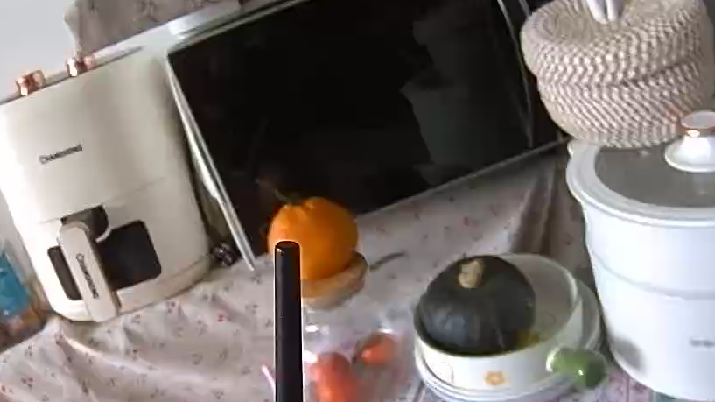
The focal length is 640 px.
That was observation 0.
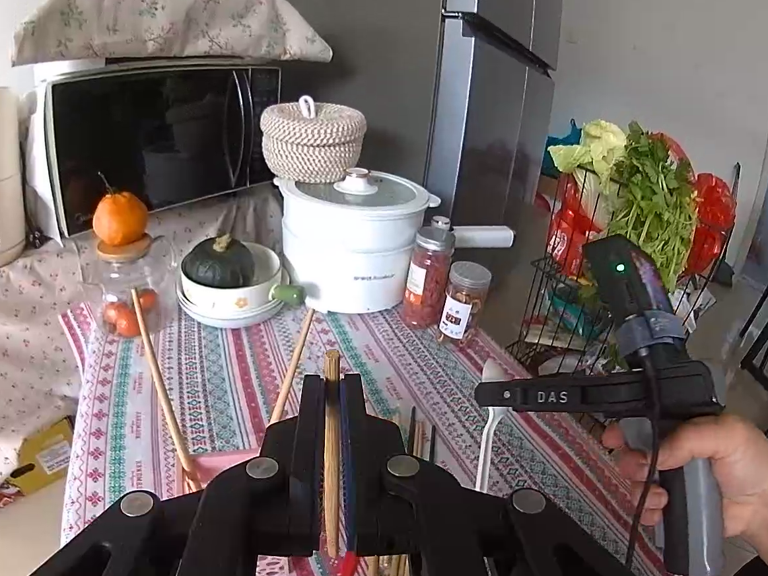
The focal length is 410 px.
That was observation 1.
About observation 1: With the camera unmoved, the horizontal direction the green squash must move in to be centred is right.
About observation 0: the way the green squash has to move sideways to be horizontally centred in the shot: left.
